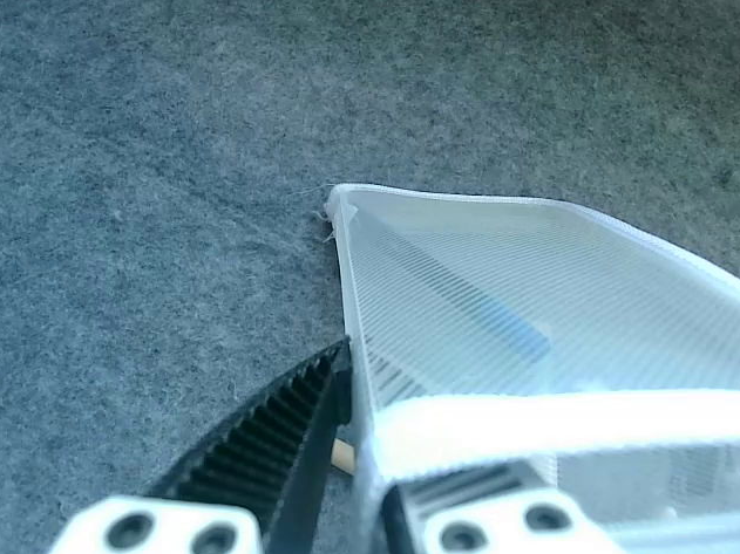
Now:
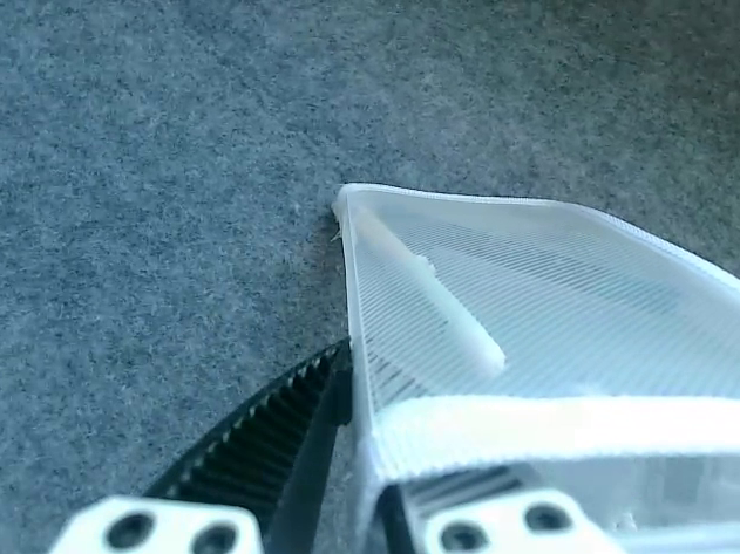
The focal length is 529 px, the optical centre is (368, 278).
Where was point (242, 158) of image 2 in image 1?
[45, 181]
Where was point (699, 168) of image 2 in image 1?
[512, 61]
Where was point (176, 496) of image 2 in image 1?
on the gripper
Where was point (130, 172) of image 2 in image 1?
out of view
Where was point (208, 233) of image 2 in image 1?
[29, 268]
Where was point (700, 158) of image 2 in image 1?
[511, 52]
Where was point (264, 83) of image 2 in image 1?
[49, 99]
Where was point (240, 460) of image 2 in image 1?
on the gripper
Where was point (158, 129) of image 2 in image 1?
out of view
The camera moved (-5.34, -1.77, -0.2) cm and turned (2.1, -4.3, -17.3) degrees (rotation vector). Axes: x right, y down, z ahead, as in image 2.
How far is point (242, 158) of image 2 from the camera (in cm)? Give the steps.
Match in image 1: (45, 181)
Lens distortion: small
Without the rotation = (45, 181) rotated by (-2.1, 4.3, 17.3) degrees = (137, 123)
Disparity in x = 137 - 242 = -105 px
Pixels from centre = 137 - 368 = -231 px
Depth = (focal length · move right - pixels from centre · move ahead) / disparity = (529 · (-5.34) - (-231) · (-0.2)) / (-105) = (-2824.86 - 46.2) / (-105) = -2871.06 / (-105) = 27.3 cm
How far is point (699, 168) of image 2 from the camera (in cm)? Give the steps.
Match in image 1: (512, 61)
Lens distortion: small
Without the rotation = (512, 61) rotated by (-2.1, 4.3, 17.3) degrees = (610, 136)
Disparity in x = 610 - 699 = -89 px
Pixels from centre = 610 - 368 = 242 px
Depth = (focal length · move right - pixels from centre · move ahead) / disparity = (529 · (-5.34) - 242 · (-0.2)) / (-89) = (-2824.86 - (-48.4)) / (-89) = -2776.46 / (-89) = 31.2 cm
